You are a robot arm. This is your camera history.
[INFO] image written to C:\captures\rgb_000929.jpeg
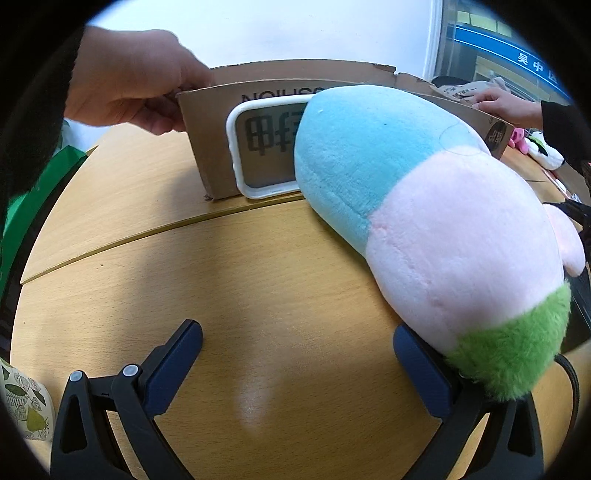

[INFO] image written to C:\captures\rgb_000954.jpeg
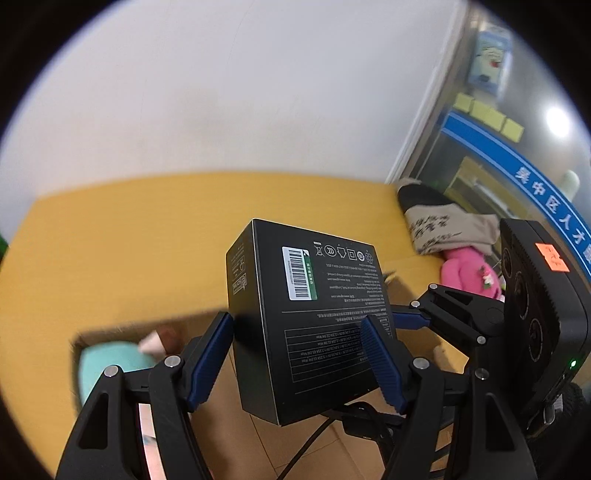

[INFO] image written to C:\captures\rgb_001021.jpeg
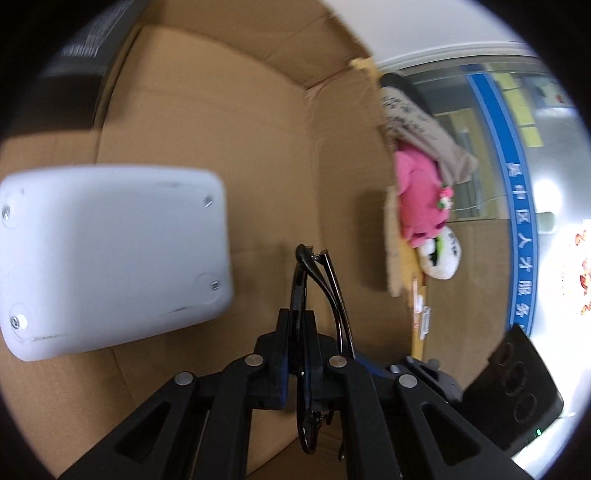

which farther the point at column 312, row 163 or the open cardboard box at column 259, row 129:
the point at column 312, row 163
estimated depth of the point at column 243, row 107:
13.9 cm
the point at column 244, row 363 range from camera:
7.5 cm
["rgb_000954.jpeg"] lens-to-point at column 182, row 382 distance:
6.4 cm
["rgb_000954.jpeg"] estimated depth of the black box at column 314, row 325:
10.8 cm
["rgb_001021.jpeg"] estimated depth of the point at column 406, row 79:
46.6 cm
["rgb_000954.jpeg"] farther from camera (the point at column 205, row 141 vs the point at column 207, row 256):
the point at column 205, row 141
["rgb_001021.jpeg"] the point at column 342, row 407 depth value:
6.3 cm
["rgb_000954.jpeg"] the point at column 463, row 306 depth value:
14.2 cm
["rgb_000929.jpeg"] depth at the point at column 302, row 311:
11.2 cm
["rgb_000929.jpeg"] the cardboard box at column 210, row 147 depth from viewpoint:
13.1 cm
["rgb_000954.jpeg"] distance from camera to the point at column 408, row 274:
48.3 cm
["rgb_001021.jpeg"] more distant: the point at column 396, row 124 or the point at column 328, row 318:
the point at column 396, row 124
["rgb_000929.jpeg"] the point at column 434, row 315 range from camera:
6.6 cm
